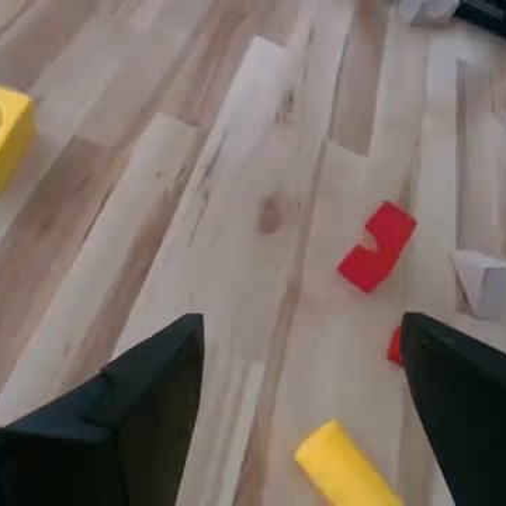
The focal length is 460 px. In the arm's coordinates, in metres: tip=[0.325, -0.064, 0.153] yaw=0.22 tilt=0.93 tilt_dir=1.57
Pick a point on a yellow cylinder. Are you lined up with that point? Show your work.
Yellow cylinder: pixel (347, 468)
Going straight down, the gripper lands at: (199, 446)
Offset right in the image: about 0.075 m
Offset up in the image: about -0.011 m
Image right, in the arm's axes = (cos(yaw), sin(yaw)) = (cos(0.22), sin(0.22)) = (0.976, 0.218)
Image up, in the arm's axes = (-sin(yaw), cos(yaw)) = (-0.218, 0.976)
Move = offset right * image right + offset up * image up = 0.075 * (0.976, 0.218) + (-0.011) * (-0.218, 0.976) = (0.076, 0.006) m
Target = tip + move = (0.325, -0.064) + (0.076, 0.006) = (0.401, -0.058) m
Distance to move = sqrt(0.076^2 + 0.006^2) = 0.076 m
Lined up (within 0.02 m)? 0.076 >= 0.02, so no
